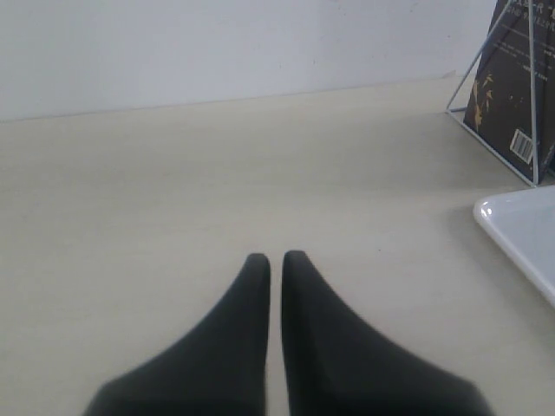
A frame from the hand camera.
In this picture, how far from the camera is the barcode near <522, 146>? Its depth is about 18.4 inches.
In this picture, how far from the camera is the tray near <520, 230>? Its depth is about 15.3 inches.
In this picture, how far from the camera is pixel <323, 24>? Its depth is about 24.9 inches.
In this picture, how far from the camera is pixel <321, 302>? Its depth is about 3.5 inches.
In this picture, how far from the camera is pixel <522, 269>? Its depth is about 13.8 inches.
